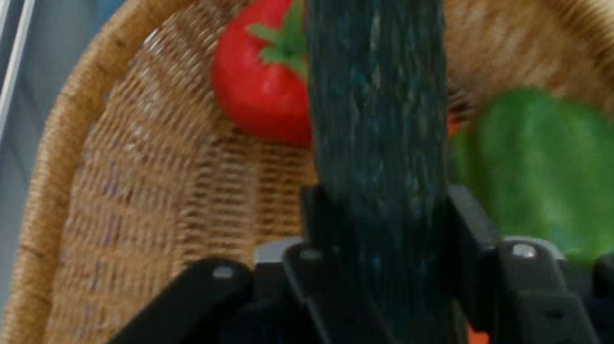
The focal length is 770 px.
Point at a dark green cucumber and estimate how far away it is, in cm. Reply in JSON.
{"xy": [375, 23], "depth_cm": 15.5}
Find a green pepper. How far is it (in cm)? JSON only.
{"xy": [555, 172], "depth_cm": 27.5}
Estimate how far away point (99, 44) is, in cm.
36.3
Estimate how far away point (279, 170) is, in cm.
38.9
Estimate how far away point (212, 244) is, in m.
0.381
